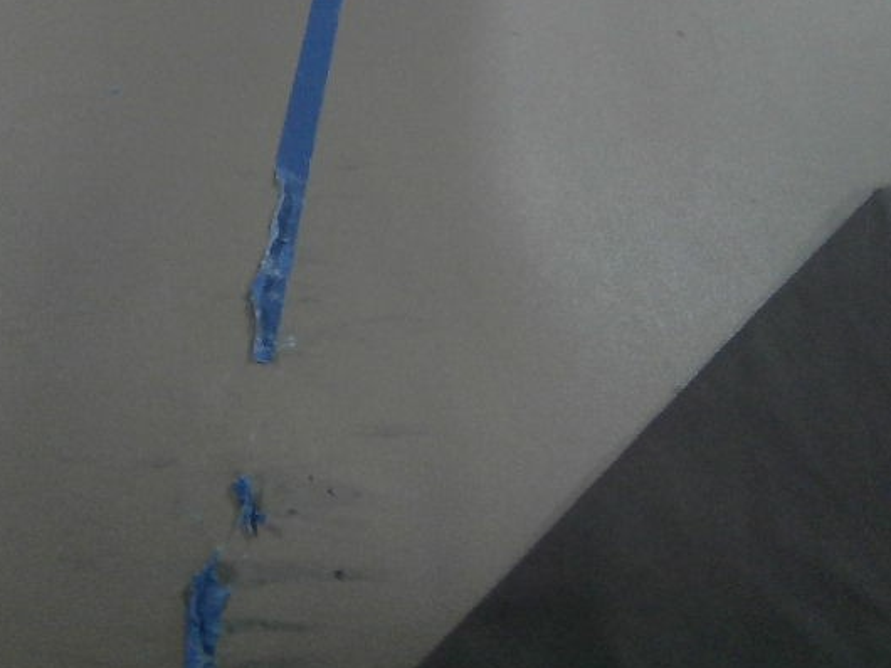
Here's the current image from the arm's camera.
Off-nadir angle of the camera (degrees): 28
